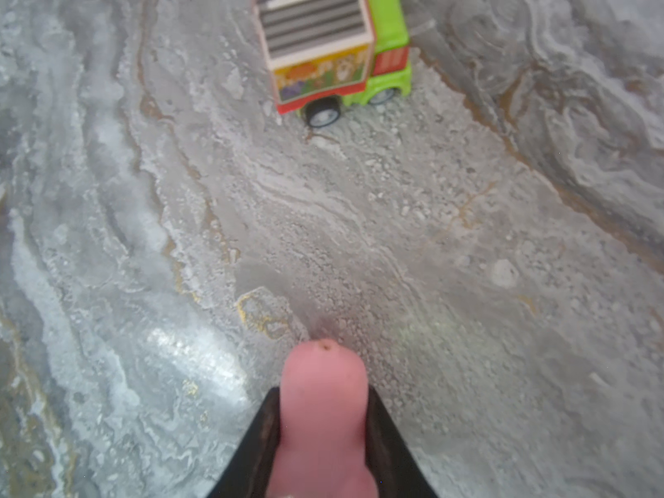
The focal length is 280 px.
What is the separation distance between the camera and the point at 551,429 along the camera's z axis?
4.51 inches

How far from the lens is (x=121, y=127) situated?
0.104 m

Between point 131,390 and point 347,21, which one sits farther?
point 131,390

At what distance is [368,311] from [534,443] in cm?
8.1

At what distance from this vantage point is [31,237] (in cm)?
10.3

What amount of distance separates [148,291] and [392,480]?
101mm

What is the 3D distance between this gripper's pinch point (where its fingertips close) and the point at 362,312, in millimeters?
34

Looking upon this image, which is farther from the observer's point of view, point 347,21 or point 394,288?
point 394,288

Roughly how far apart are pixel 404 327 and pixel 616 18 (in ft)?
0.459

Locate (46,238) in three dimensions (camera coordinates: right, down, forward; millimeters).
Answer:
(-112, -4, 103)

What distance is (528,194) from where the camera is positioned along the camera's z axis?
11.3 cm

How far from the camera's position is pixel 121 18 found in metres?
0.104

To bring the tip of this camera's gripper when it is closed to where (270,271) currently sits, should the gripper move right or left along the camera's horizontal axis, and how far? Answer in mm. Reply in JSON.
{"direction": "left", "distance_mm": 20}

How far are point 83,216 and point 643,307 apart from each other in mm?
222

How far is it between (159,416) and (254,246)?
72 millimetres

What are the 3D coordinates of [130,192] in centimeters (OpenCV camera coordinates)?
(-7.9, -2.1, 10.5)

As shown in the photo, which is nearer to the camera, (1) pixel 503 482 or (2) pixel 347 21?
(2) pixel 347 21

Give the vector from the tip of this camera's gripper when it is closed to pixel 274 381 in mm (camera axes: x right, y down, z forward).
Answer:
(-18, -1, 13)

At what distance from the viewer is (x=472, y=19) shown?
0.111 m

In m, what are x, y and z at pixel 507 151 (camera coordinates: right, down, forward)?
(0.068, -0.035, 0.112)

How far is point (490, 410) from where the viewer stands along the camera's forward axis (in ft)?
0.371

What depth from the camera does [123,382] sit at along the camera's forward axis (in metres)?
0.106

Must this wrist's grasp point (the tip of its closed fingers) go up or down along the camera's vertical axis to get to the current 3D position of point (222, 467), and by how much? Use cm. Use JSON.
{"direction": "down", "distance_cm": 3.0}

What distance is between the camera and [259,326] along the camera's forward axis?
10.8 cm

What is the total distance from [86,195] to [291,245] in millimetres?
82
